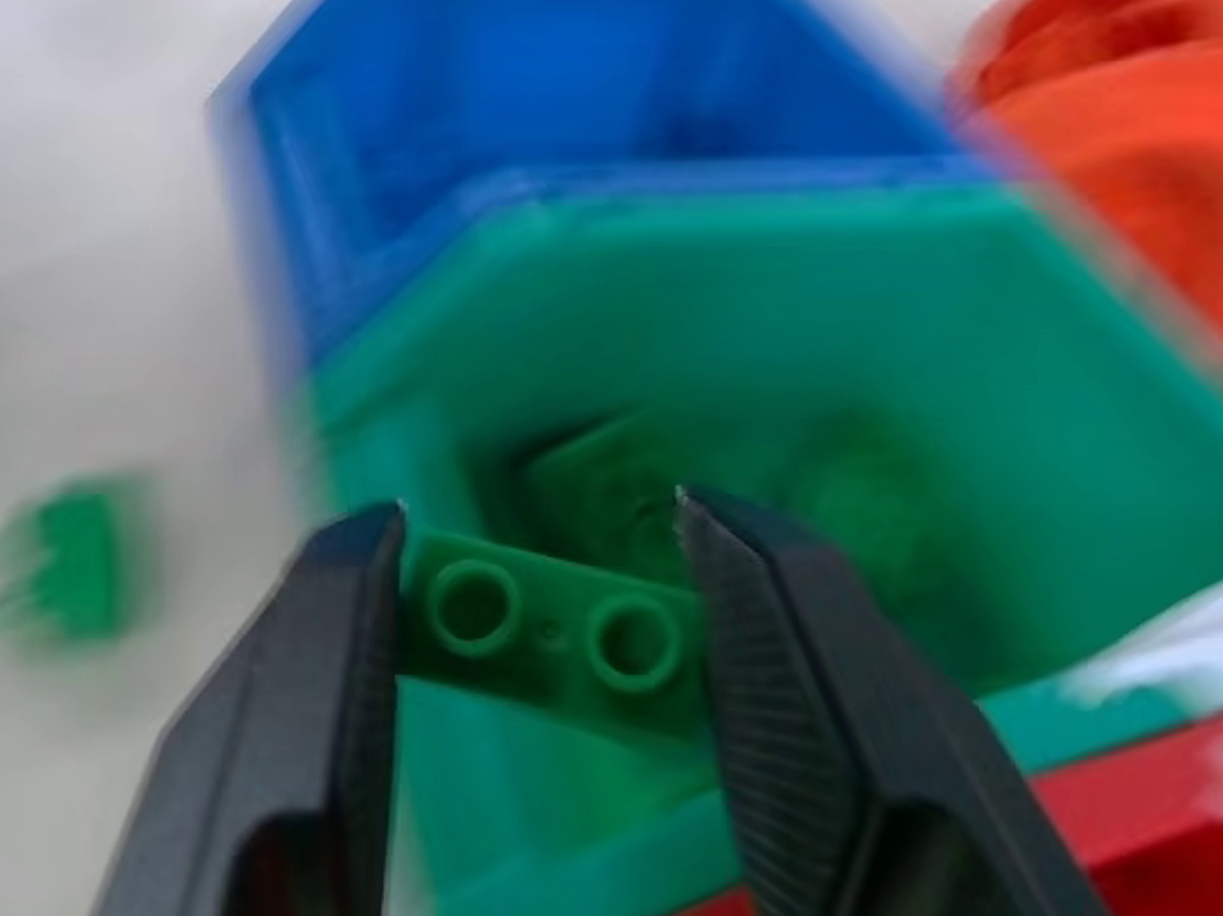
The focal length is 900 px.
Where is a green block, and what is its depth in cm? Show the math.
Location: (596, 648)
Edges: (542, 708), (578, 566)
Apparent span = sqrt((578 - 542)**2 + (708 - 566)**2) = 146 px
True span ~ 1.5 cm
Distance = focal length * true span / apparent span = 900 * 1.5 / 146 = 9.2 cm
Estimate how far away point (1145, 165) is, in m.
0.25
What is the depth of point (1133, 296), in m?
0.18
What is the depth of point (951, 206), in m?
0.18
